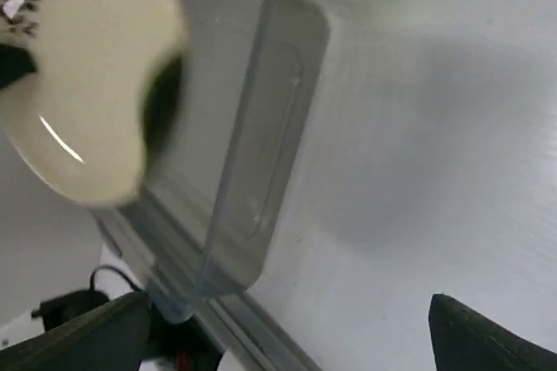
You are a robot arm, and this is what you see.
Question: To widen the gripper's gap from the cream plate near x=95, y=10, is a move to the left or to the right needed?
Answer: Right

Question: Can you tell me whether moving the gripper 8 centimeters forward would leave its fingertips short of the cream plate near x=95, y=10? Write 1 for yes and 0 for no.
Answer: 1

